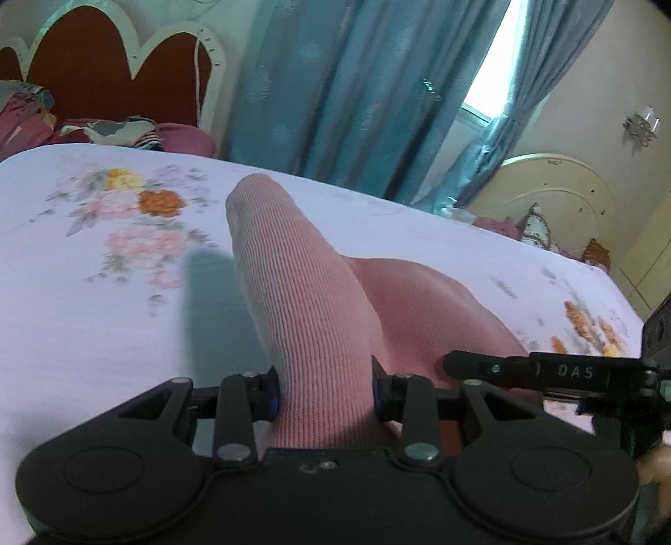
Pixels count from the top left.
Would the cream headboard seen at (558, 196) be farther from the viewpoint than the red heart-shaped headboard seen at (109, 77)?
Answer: yes
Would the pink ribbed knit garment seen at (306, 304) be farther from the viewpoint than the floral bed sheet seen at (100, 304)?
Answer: no
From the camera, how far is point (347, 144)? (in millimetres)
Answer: 1253 mm
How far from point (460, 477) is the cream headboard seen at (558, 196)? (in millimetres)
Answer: 2056 mm
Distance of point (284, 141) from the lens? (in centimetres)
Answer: 118.2 cm
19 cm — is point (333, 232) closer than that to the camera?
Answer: no
